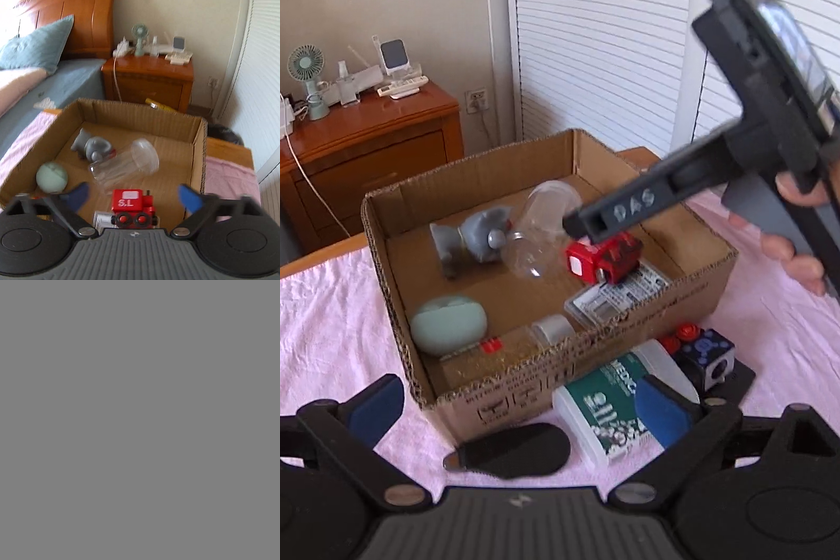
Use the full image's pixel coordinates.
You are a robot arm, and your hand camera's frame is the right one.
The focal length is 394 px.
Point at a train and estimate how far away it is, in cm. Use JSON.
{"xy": [604, 259], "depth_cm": 30.3}
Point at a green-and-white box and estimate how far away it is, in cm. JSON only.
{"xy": [604, 407], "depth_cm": 23.8}
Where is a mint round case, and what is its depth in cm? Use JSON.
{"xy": [448, 325], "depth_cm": 29.1}
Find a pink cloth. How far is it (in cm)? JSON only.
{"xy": [314, 344], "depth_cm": 33.1}
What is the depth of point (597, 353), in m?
0.255
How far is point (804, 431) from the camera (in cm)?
7.4
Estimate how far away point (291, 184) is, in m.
0.760
